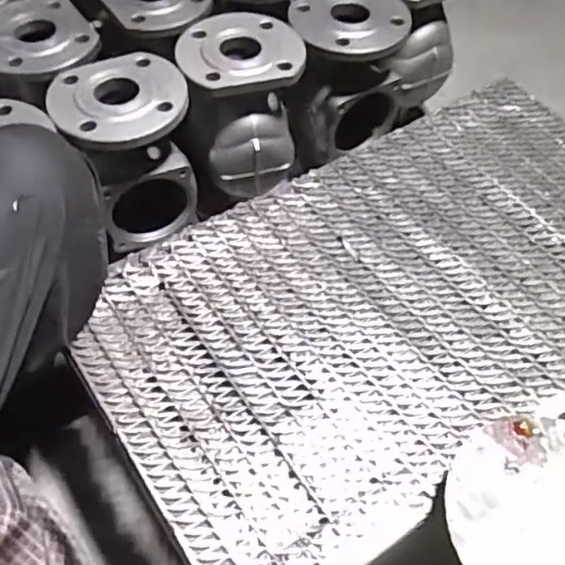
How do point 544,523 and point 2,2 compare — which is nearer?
point 544,523

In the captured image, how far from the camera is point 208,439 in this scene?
0.540 metres

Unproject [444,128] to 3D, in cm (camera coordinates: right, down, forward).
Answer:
(20.7, -19.6, 78.3)

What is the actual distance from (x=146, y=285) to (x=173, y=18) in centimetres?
36.2

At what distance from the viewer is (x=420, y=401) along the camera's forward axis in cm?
57.3

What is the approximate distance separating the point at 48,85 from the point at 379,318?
1.521 ft

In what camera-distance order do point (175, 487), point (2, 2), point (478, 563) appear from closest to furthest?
point (478, 563) < point (175, 487) < point (2, 2)

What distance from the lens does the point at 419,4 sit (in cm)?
80.9

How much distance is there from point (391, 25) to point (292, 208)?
28.7 centimetres

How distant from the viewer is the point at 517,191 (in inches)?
28.73

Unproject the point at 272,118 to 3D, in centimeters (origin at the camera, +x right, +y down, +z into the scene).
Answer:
(-1.3, -21.0, 77.9)

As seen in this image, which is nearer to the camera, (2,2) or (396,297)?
(396,297)

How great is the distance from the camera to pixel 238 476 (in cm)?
52.2

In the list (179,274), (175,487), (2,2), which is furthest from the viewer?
(2,2)

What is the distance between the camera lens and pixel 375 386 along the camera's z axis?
0.579 metres

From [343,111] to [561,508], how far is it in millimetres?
567

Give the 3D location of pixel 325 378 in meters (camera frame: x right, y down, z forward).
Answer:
(0.041, 0.093, 0.581)

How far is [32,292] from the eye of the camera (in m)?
0.407

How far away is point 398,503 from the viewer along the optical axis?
0.509 meters

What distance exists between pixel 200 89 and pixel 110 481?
47.8 centimetres

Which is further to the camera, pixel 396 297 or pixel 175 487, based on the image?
pixel 396 297

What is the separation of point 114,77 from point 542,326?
549mm

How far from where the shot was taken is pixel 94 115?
67.0 centimetres
